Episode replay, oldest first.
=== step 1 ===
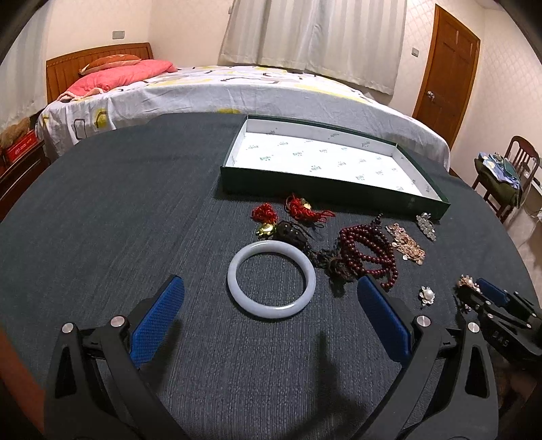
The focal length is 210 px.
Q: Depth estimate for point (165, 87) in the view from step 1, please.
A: About 533 millimetres.
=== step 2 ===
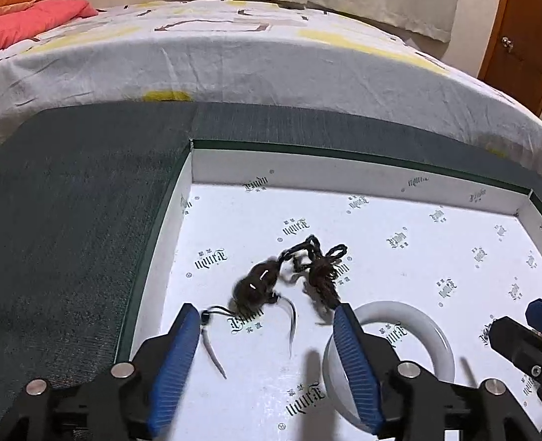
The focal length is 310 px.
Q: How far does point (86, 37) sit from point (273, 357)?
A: About 659 millimetres.
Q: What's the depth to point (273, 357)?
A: About 130 millimetres.
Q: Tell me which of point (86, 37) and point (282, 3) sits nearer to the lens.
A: Point (86, 37).
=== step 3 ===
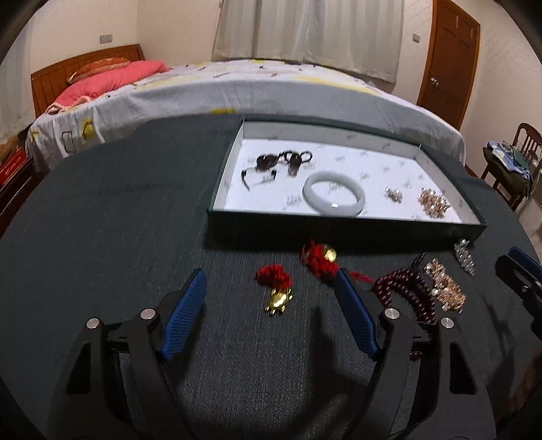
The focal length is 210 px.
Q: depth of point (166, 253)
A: About 156 millimetres.
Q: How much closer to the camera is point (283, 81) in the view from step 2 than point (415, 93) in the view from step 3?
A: 1080 millimetres.
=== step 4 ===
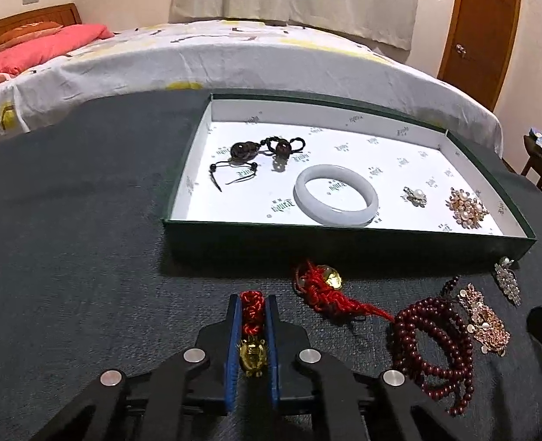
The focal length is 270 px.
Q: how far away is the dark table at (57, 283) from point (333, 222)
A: About 191 millimetres.
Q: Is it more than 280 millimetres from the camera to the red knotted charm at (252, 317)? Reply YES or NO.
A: NO.
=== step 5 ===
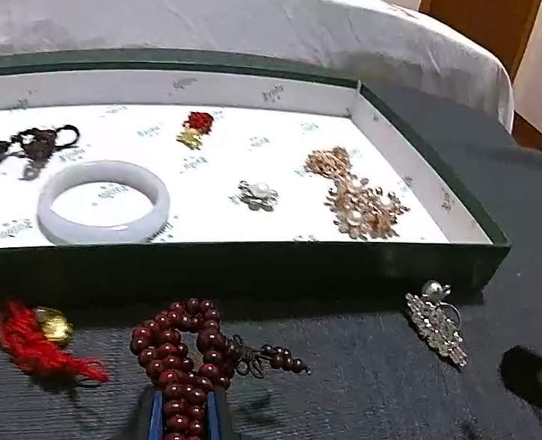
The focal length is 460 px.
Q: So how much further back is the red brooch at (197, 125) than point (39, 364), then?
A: About 164 millimetres.
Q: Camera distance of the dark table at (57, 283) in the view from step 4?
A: About 127 millimetres.
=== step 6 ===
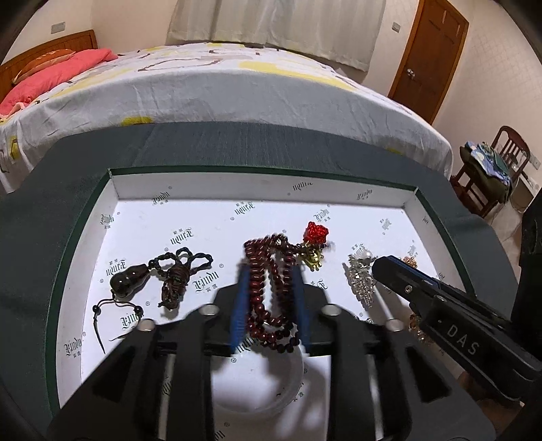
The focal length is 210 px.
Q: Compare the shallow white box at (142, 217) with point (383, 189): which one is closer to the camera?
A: The shallow white box at (142, 217).
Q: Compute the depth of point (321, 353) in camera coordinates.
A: About 65 millimetres.
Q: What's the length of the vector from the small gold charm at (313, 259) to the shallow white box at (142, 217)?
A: About 145 millimetres.
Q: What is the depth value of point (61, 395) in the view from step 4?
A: About 81 millimetres.
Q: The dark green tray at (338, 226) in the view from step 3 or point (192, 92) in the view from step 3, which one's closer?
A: The dark green tray at (338, 226) in the view from step 3.
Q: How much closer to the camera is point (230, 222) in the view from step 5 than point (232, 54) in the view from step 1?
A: 1201 millimetres.
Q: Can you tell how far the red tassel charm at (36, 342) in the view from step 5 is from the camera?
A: About 147 millimetres.
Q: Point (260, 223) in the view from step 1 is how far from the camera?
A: About 204 millimetres.
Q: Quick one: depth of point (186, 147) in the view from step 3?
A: About 290 millimetres.
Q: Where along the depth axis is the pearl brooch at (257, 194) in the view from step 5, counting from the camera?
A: About 259 millimetres.
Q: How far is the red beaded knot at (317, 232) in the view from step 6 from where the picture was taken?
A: About 162 millimetres.
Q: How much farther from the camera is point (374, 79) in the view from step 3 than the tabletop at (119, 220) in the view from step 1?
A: 1283 millimetres.
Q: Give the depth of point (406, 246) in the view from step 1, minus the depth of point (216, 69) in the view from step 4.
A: -265 millimetres.
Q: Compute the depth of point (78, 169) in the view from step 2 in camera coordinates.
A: About 222 millimetres.
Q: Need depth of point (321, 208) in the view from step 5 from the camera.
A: About 272 millimetres.
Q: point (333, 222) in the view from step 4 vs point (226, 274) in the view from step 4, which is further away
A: Point (333, 222) in the view from step 4.
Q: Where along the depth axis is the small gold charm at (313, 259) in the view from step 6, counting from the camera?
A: About 154 millimetres.
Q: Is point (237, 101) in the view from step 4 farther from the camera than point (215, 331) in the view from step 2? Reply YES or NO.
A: YES.
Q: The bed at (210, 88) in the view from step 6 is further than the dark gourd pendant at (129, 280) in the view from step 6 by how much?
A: About 204 millimetres.
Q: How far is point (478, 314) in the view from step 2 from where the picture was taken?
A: About 157 millimetres.
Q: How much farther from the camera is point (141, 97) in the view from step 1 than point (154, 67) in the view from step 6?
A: 180 millimetres.
